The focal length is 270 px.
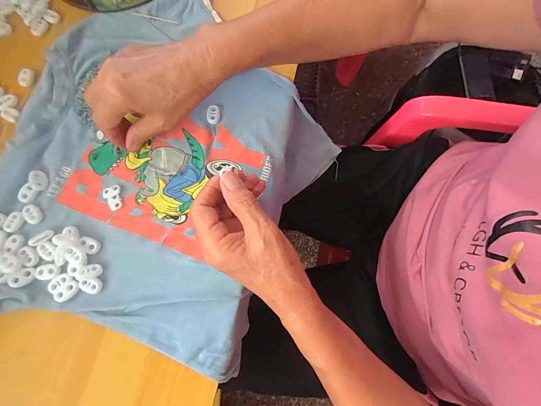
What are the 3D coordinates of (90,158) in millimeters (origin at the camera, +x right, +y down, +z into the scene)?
(-202, -50, 302)

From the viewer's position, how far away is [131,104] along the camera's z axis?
0.237m

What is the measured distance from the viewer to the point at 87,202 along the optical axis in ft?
0.949

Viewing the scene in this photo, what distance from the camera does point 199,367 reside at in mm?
252

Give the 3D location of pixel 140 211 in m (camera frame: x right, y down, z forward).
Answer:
(-0.139, 0.009, 0.288)

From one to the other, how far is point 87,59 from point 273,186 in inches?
10.73

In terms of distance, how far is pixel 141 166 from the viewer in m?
0.300

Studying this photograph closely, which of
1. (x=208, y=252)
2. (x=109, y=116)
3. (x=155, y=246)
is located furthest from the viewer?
(x=155, y=246)

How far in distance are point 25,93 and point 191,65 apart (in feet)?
0.776

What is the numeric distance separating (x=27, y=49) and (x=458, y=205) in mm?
532

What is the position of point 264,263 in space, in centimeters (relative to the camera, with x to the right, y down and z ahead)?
(-0.5, 4.8, 21.4)

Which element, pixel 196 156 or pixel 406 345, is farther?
pixel 406 345

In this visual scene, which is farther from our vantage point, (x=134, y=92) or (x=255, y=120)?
(x=255, y=120)

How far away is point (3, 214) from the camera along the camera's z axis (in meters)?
0.280

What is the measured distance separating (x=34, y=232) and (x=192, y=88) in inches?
8.76

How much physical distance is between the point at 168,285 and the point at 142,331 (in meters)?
0.048

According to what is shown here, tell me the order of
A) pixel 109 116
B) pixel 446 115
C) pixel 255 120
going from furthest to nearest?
1. pixel 446 115
2. pixel 255 120
3. pixel 109 116

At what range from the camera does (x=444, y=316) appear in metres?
0.282

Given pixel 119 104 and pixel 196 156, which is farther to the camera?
pixel 196 156

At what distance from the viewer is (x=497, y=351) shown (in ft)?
0.632

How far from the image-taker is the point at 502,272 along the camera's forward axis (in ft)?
0.660

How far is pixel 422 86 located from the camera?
0.615 m

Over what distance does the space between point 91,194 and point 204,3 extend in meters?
0.277
